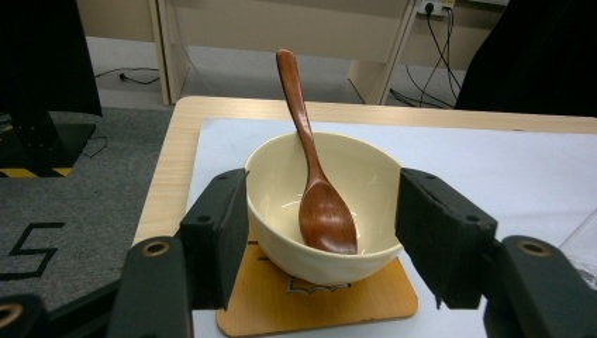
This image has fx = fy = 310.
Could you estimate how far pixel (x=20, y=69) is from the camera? 1042 mm
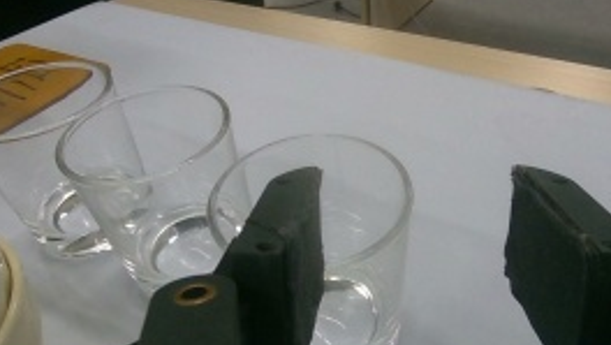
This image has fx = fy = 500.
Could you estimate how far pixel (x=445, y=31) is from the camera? 2005 mm
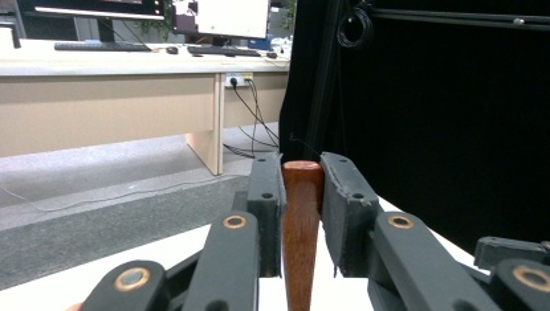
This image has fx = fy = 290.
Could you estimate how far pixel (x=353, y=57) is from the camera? 1422 mm
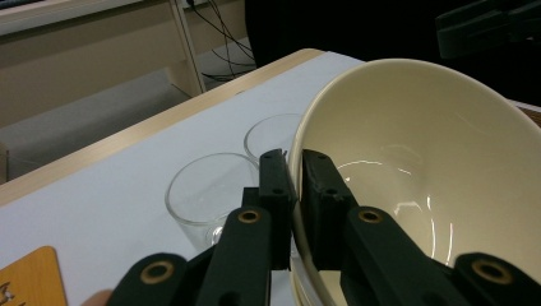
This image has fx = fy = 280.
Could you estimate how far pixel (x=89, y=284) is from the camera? 250 mm
